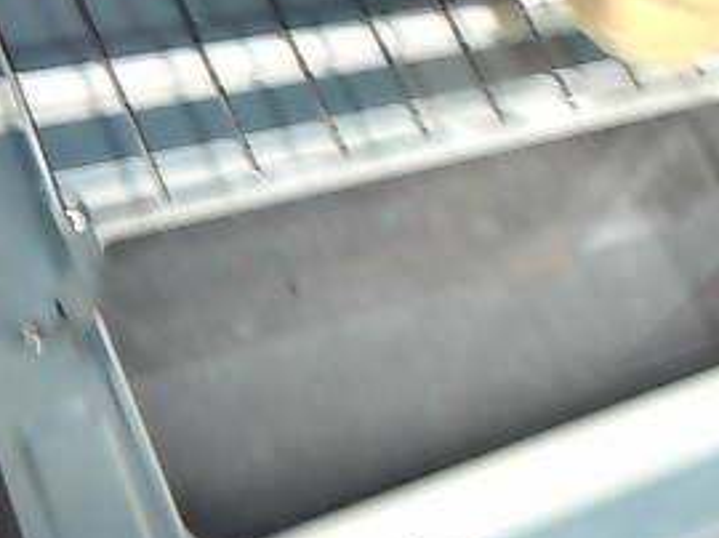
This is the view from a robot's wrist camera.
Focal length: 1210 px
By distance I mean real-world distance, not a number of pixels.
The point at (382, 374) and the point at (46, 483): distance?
The actual distance between the point at (382, 374) and the point at (46, 483) is close to 0.115 meters.

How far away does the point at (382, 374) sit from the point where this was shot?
The distance between the lens and the point at (382, 374) is 0.357 meters.

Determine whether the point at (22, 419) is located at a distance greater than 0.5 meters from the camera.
No.

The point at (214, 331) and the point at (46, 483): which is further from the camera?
Of the point at (214, 331) and the point at (46, 483), the camera is farther from the point at (214, 331).

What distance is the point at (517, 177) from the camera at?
From the lens, the point at (517, 177) is about 0.411 meters away.

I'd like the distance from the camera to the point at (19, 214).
Seen from the camera, the point at (19, 214) lies at a depth of 0.306 meters.

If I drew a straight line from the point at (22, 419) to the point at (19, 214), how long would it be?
A string stretched from the point at (22, 419) to the point at (19, 214) would measure 0.055 meters.

